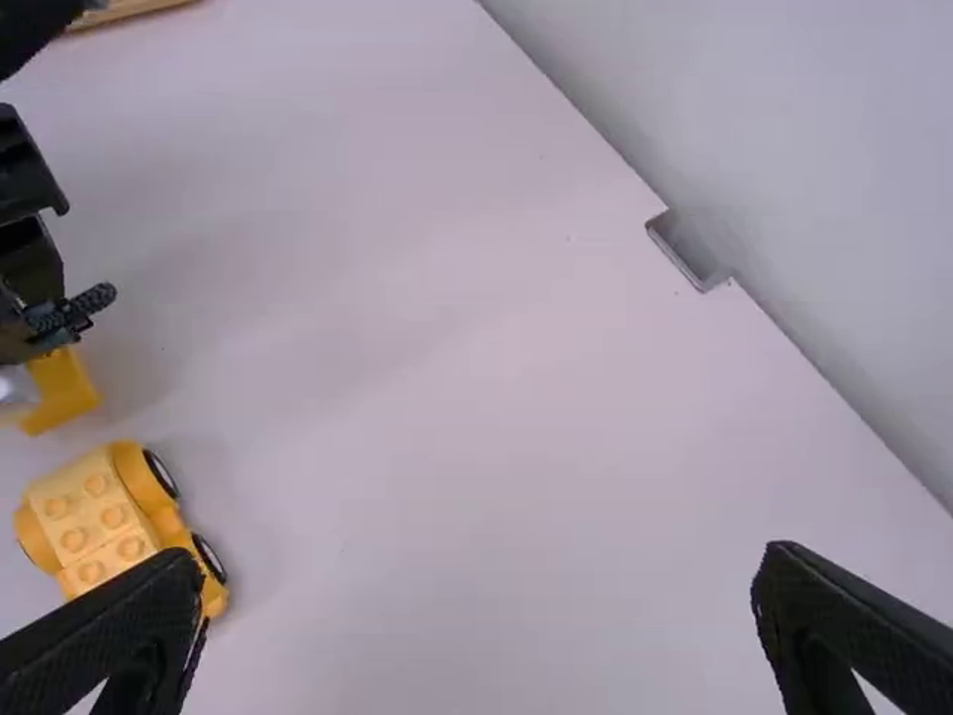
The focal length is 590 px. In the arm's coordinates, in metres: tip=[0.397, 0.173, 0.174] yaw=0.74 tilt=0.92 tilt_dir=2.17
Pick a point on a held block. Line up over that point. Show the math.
Held block: pixel (64, 391)
Spot straight below the gripper: (408, 625)
Error right in the picture ≈ -0.170 m
Error up in the picture ≈ 0.103 m
Picture right, in the arm's axes = (cos(yaw), sin(yaw)) = (cos(0.74), sin(0.74)) = (0.738, 0.674)
Picture up, in the arm's axes = (-sin(yaw), cos(yaw)) = (-0.674, 0.738)
Move = error right · picture right + error up · picture up = -0.170 · (0.738, 0.674) + 0.103 · (-0.674, 0.738) = (-0.195, -0.039) m
New position = tip + move = (0.397, 0.173) + (-0.195, -0.039) = (0.202, 0.134) m
Distance to move = √((-0.195)² + (-0.039)²) = 0.199 m
Already lined up (within 0.02 m)? 0.199 ≥ 0.02, so no
